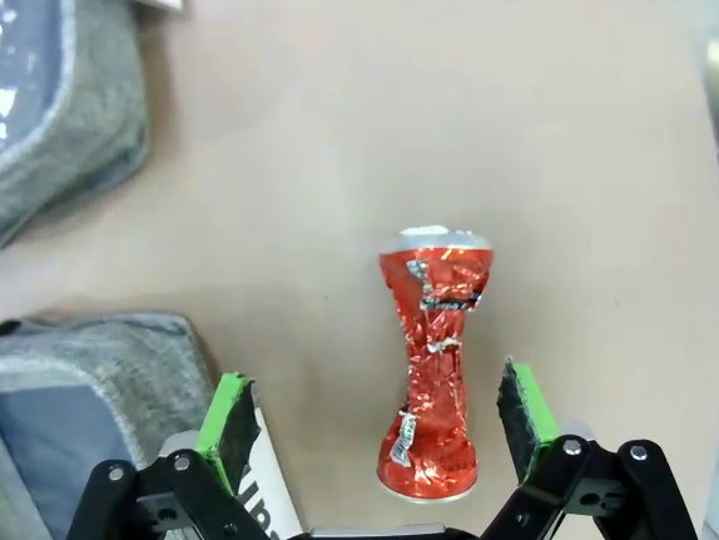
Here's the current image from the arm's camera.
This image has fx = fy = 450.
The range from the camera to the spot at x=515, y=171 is 9 in.
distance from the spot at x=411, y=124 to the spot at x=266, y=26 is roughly 4 in
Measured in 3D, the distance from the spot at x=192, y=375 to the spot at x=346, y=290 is 4 in.
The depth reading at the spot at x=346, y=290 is 9 in.
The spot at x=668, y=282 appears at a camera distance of 9 in.
